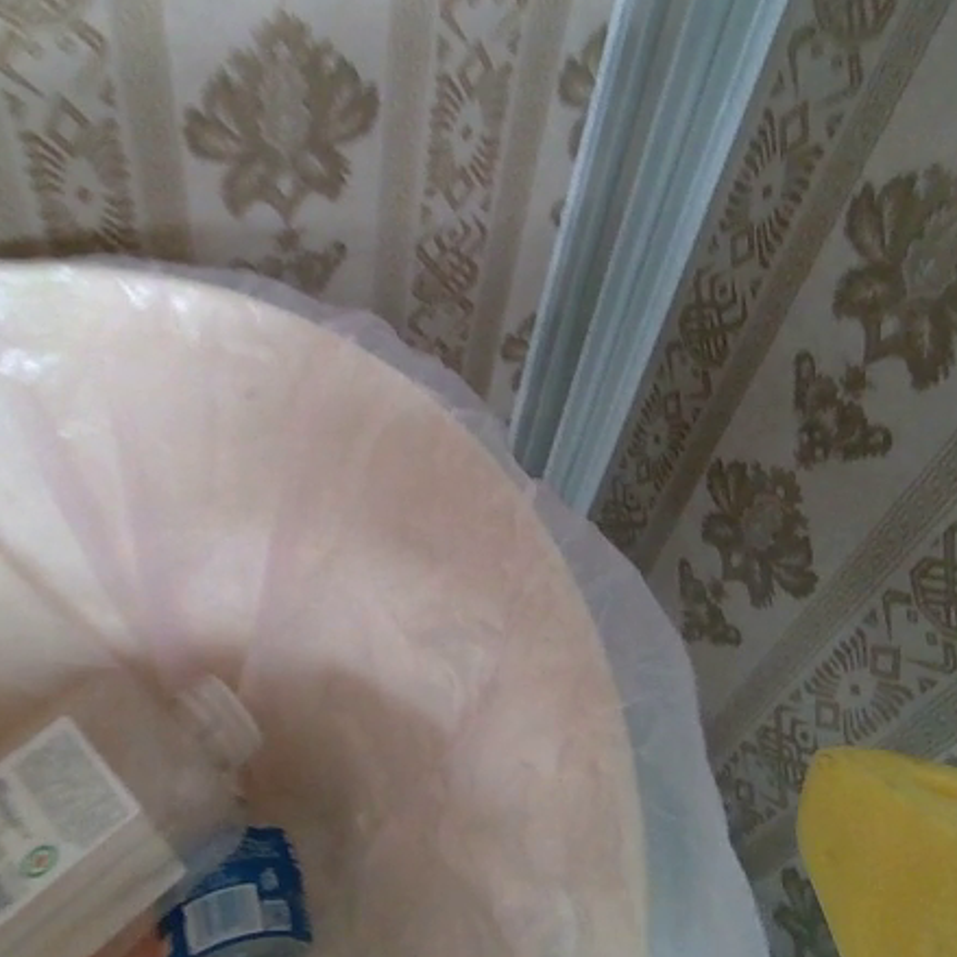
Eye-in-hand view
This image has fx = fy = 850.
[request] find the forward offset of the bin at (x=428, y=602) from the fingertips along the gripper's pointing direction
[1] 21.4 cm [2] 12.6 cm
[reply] 2
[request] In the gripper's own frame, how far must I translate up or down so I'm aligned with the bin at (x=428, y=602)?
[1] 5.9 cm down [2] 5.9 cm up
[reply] 1
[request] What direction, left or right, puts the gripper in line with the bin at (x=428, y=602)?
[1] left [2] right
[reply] 2
